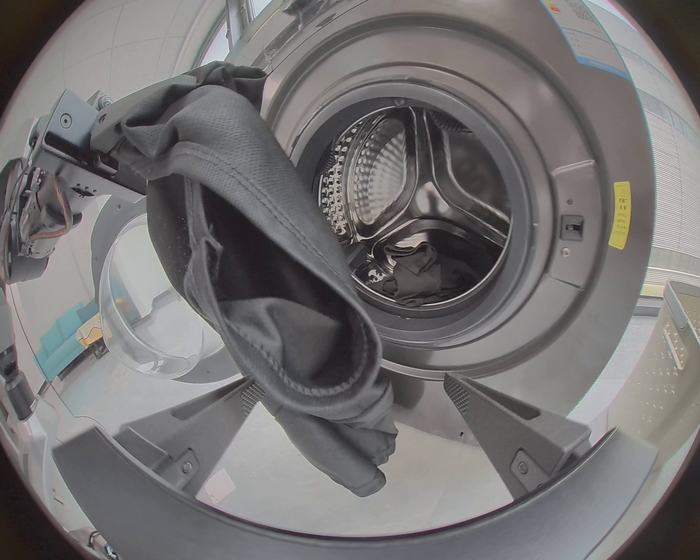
(1) Which would the camera see as farther away: the drum at (409, 219) or point (484, 317)?
Solution: drum at (409, 219)
(2) how far is it point (485, 363) to the drum at (409, 219)
I need it in millimeters. Just the number.
Solution: 370
(3) Need depth of point (418, 336) from the camera. I need it in millimeters. Just the number.
Solution: 247
(4) What depth does the camera see point (475, 356) at? I need it in millimeters. Just the number.
Solution: 204
(5) Point (434, 417) or point (490, 381), which one's closer?
Solution: point (490, 381)
(6) Could you estimate how far point (386, 208) is from the camera? I need it in millimeters. Just the number.
Solution: 495
(7) How far away from the viewer does point (485, 363) sit? I need it in millimeters. Just the number.
Solution: 199
